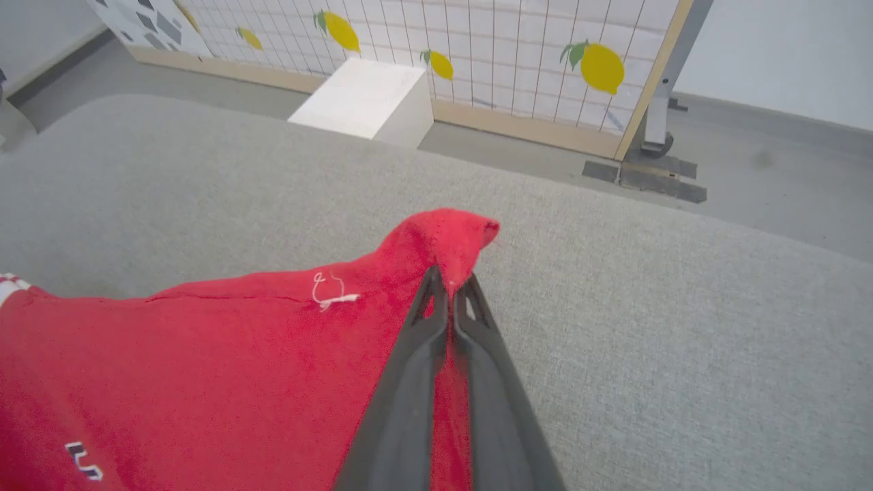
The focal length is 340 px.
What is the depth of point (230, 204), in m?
0.30
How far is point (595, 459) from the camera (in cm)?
17.2
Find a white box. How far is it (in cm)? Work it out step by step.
Pixel: (362, 95)
Endpoints: (319, 87), (432, 111)
Apparent span = √((432 − 319)² + (111 − 87)²) = 116 px
Physical span ≈ 27.5 cm
Depth = focal length × physical span / apparent span = 340 × 27.5 / 116 = 80.6 cm
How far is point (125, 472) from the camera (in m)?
0.17
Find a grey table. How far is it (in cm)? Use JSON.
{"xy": [682, 326], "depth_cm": 20.9}
